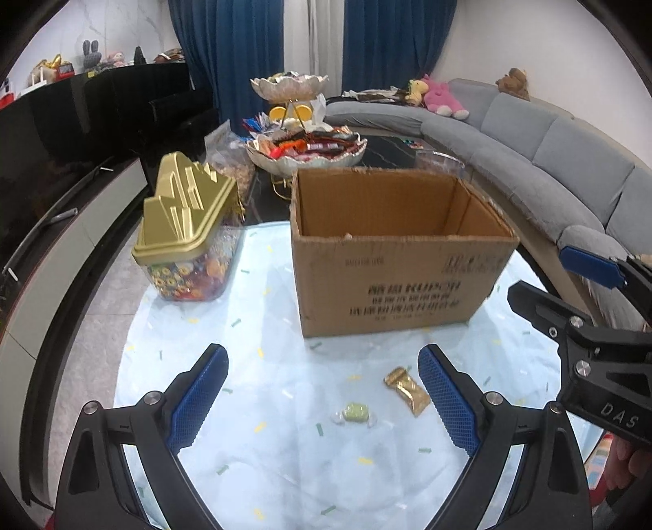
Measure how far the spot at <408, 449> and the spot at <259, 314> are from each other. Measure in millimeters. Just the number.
247
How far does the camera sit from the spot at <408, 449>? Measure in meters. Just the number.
0.201
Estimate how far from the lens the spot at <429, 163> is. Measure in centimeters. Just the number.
37.5
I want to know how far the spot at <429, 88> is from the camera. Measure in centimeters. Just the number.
182.0
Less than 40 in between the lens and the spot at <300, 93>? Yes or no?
Yes
